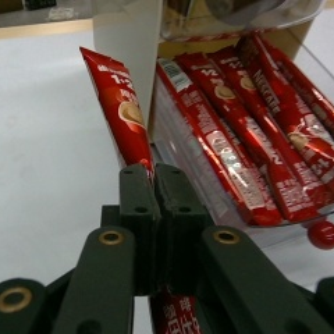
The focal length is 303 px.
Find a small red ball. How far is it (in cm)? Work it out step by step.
Location: (323, 234)
Edges: (324, 219), (324, 248)
Size in pixels = 248 - 219 = 29 px
Actual size ≈ 1.7 cm
Depth = focal length * actual size / size in pixels = 303 * 1.7 / 29 = 17.8 cm
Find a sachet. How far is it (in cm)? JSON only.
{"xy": [123, 116], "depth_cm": 13.0}
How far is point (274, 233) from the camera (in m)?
0.202
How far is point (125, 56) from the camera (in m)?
0.243
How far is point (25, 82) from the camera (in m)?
0.331
